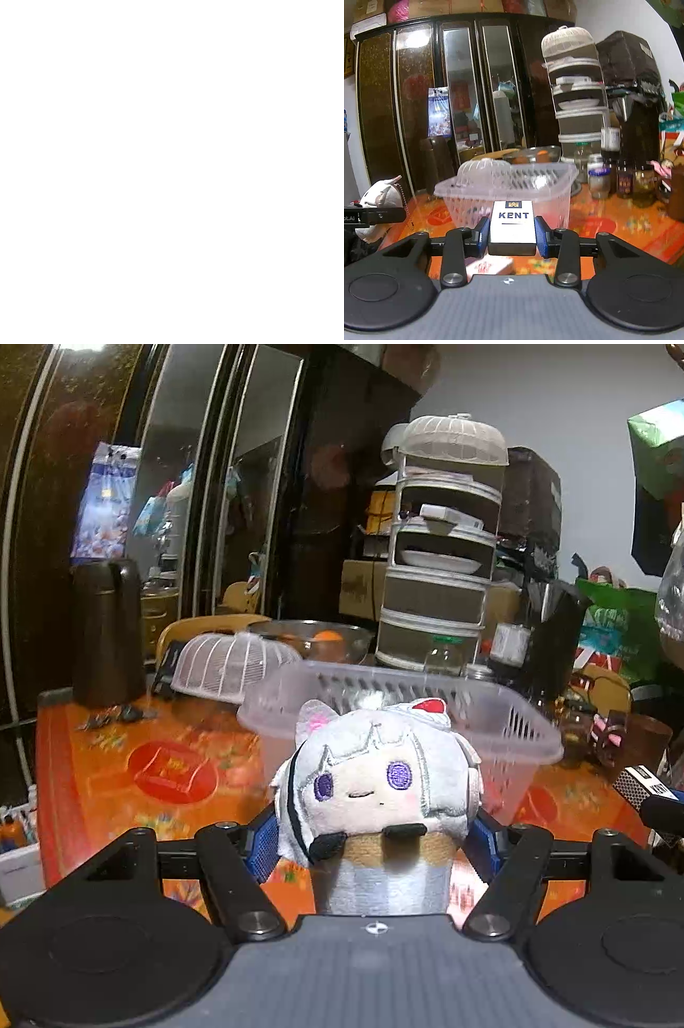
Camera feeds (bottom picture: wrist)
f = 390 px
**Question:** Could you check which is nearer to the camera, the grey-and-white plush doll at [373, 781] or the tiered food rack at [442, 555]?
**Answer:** the grey-and-white plush doll

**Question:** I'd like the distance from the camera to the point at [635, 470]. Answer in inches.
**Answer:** 26.3 in

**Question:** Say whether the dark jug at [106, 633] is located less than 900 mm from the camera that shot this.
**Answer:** yes

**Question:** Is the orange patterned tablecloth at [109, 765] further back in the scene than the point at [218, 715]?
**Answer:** no

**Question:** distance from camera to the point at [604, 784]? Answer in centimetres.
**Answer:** 49.7 cm

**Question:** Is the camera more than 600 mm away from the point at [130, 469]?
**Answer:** yes

